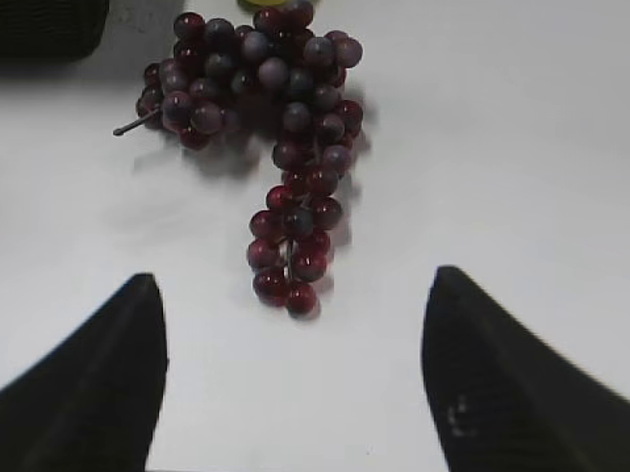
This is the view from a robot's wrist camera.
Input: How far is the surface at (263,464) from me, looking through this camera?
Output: 34.5 centimeters
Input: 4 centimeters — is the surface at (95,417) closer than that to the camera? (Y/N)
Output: N
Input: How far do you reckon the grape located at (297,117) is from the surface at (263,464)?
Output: 20.8 centimeters
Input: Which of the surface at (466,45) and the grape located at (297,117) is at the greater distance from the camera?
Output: the surface at (466,45)
